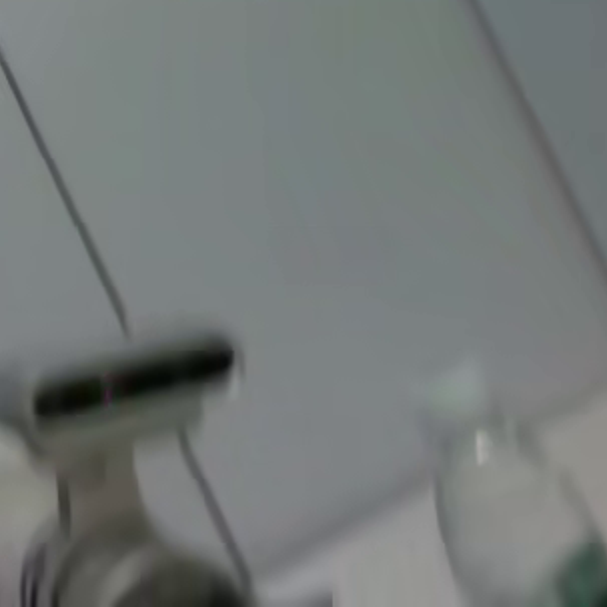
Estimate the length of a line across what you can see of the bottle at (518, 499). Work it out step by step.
True size ≈ 5.1 cm
Edges: (443, 537), (563, 477)
Apparent size = √((563 − 443)² + (537 − 477)²) = 134 px
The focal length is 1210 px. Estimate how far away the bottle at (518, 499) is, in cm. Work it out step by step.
Distance = focal length × true size / apparent size = 1210 × 5.1 / 134 = 46.1 cm
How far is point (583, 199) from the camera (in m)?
0.950
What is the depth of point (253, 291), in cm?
89.8
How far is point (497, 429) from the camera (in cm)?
47.0
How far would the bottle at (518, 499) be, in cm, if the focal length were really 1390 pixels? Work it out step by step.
Distance = focal length × true size / apparent size = 1390 × 5.1 / 134 = 52.9 cm
